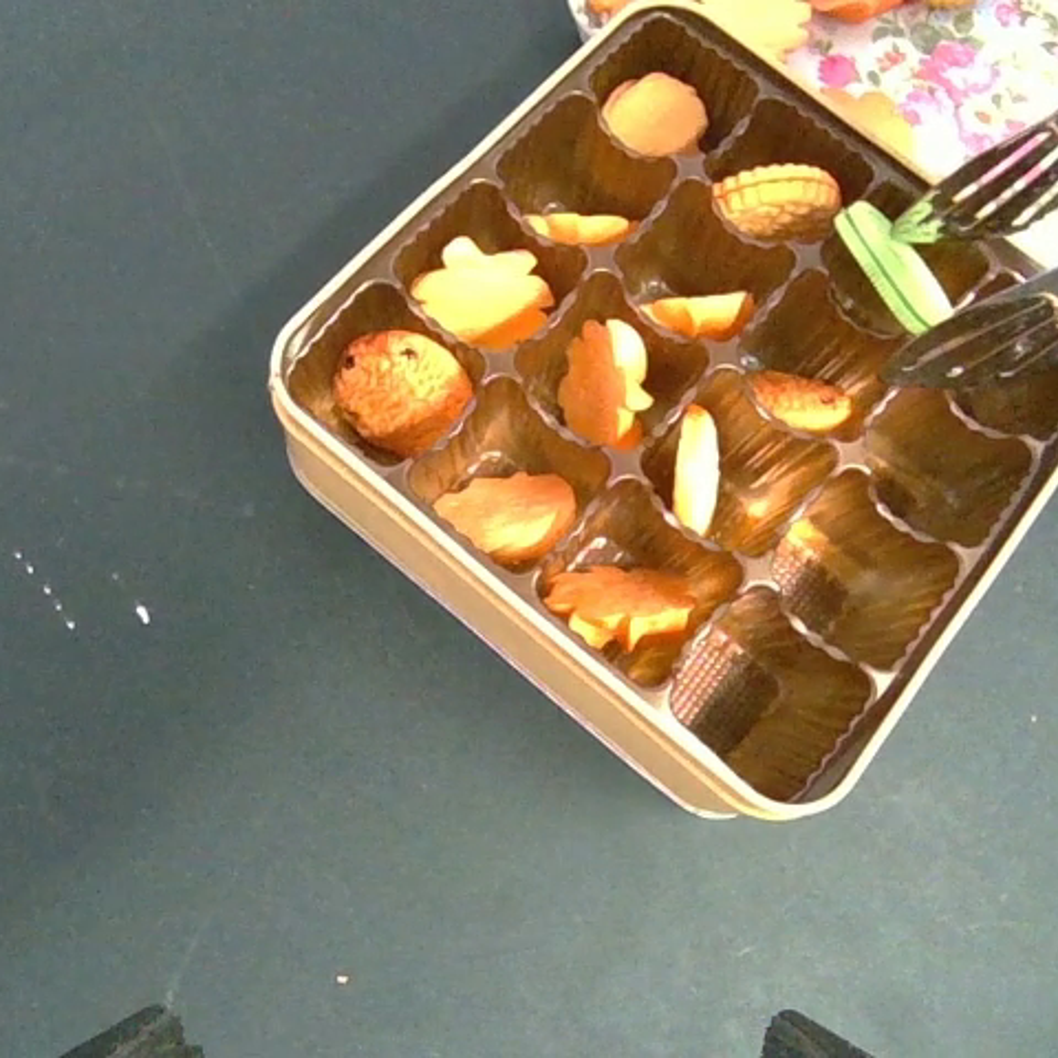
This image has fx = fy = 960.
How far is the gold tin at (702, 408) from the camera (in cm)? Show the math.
True size ≈ 17.9 cm
Edge pixels: (437, 182), (959, 626)
Apparent size = √((959 - 437)² + (626 - 182)²) = 685 px
Depth = focal length × true size / apparent size = 960 × 17.9 / 685 = 25.1 cm
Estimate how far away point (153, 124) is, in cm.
32.4
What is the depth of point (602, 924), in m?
0.266
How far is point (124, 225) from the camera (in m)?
0.313
